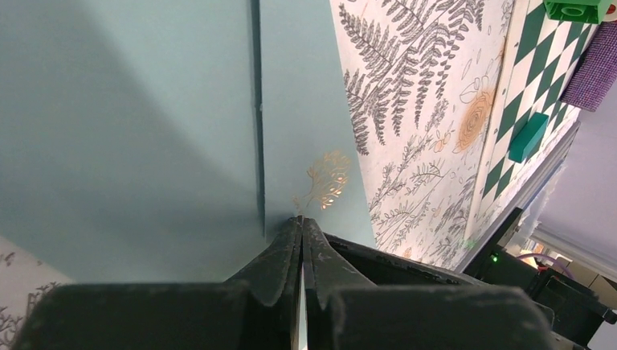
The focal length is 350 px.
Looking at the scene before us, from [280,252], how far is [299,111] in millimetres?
53

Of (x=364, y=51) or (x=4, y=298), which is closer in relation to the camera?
(x=4, y=298)

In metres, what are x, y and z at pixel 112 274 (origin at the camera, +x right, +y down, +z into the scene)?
(-0.059, 0.030, 0.103)

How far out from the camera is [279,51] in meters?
0.110

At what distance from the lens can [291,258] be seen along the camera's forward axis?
95 mm

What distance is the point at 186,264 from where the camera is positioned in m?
0.121

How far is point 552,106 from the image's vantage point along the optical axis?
39.6 centimetres

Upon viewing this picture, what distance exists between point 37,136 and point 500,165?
37.6 cm

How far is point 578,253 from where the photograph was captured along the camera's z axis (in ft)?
2.366

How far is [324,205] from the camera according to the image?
0.538ft

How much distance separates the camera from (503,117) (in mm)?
289

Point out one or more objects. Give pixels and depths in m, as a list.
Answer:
- teal-grey envelope (125, 104): 0.086 m

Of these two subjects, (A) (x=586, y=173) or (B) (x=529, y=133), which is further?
(A) (x=586, y=173)

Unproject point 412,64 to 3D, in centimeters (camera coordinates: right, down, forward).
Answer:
(5.0, -5.2, 16.5)

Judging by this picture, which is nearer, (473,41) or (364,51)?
(364,51)

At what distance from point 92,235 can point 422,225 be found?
233mm

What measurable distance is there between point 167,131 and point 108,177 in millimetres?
19

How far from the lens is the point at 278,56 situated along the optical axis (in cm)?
11.0
